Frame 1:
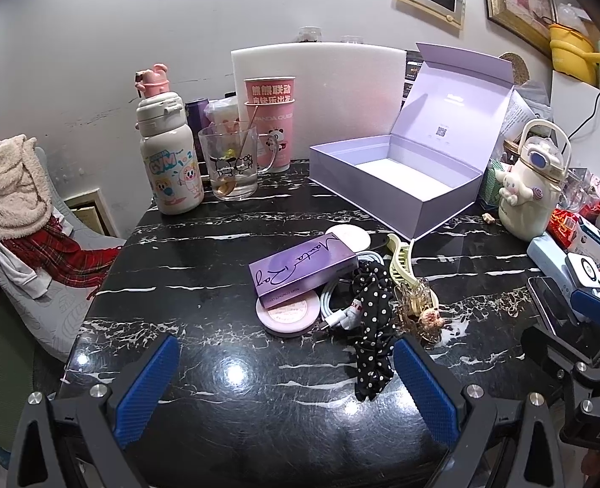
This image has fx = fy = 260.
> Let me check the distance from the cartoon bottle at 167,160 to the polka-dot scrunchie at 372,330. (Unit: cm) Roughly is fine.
Between the cartoon bottle at 167,160 and the polka-dot scrunchie at 372,330, the distance is 32 cm.
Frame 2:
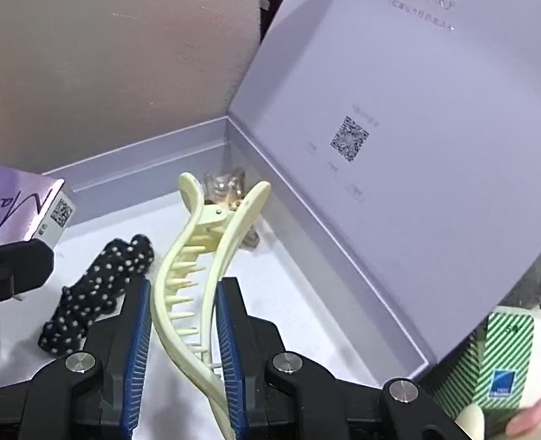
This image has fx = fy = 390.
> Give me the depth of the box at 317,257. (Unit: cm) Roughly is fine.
Measured from the camera, the box at 317,257 is 23 cm away.
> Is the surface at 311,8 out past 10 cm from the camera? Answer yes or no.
Yes
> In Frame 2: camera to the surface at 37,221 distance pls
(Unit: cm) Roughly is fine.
The estimated depth of the surface at 37,221 from the camera is 12 cm.
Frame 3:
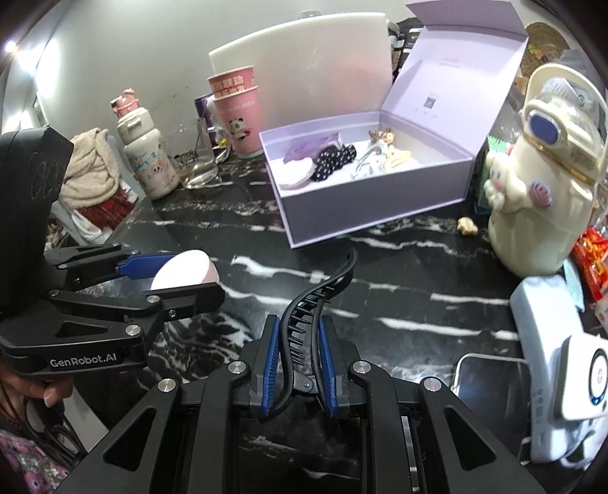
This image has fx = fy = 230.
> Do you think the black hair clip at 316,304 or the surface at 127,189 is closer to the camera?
Between the black hair clip at 316,304 and the surface at 127,189, the lens is nearest to the black hair clip at 316,304.
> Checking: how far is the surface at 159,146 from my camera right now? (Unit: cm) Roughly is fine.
The surface at 159,146 sits 33 cm from the camera.
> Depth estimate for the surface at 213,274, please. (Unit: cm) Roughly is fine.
The picture puts the surface at 213,274 at a depth of 15 cm.
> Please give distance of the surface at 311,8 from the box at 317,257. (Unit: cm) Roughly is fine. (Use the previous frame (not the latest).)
The segment joining the surface at 311,8 and the box at 317,257 has a length of 16 cm.
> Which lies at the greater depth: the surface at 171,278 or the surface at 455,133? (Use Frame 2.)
Comparing how far the surface at 171,278 and the surface at 455,133 are from the camera, the farther is the surface at 455,133.
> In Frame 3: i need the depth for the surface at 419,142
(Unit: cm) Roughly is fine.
The surface at 419,142 appears at a camera distance of 28 cm.
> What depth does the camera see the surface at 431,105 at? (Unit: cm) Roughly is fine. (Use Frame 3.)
From where the picture was taken, the surface at 431,105 is about 24 cm away.
